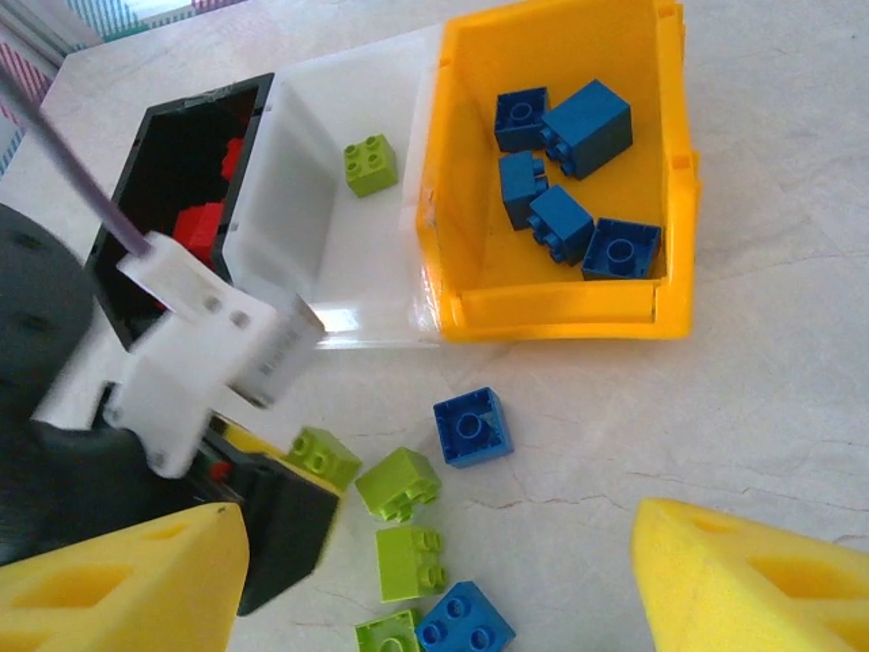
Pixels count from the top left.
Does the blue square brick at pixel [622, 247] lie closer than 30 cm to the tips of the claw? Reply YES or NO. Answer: YES
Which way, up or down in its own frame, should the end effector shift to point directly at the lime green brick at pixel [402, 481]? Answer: down
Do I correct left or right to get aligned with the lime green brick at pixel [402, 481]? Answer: left
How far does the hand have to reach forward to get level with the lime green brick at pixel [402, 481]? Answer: ~13.3 cm
